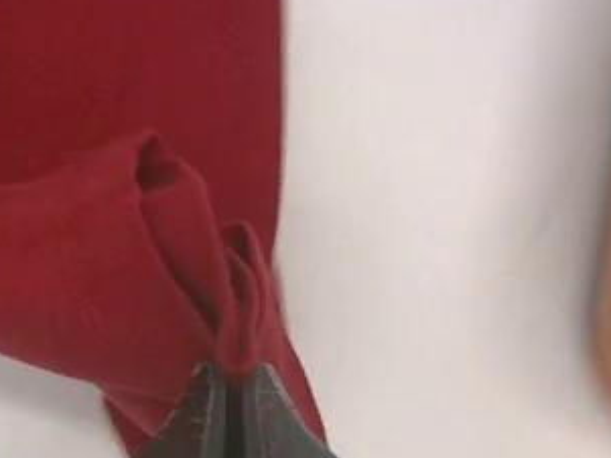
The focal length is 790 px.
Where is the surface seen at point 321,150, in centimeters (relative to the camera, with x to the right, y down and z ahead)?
(0.9, -4.6, 48.4)

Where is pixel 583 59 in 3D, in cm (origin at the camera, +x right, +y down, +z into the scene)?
(17.6, -10.7, 53.0)

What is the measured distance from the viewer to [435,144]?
493 mm

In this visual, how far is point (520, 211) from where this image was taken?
48.0cm

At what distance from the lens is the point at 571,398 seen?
1.429 feet

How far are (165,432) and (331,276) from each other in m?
0.347

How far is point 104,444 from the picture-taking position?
1.306 feet

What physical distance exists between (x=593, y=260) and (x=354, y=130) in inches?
6.27

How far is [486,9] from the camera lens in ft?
1.770

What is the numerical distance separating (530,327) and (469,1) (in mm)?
225

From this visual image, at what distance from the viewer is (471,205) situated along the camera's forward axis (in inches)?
18.85

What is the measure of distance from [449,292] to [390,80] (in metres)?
0.143

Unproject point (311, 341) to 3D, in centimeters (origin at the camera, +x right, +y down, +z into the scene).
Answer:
(0.3, 6.2, 43.3)

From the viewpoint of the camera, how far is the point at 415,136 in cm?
49.4

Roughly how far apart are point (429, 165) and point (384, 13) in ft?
0.371

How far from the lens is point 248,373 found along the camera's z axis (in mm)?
136

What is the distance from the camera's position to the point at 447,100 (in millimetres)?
508
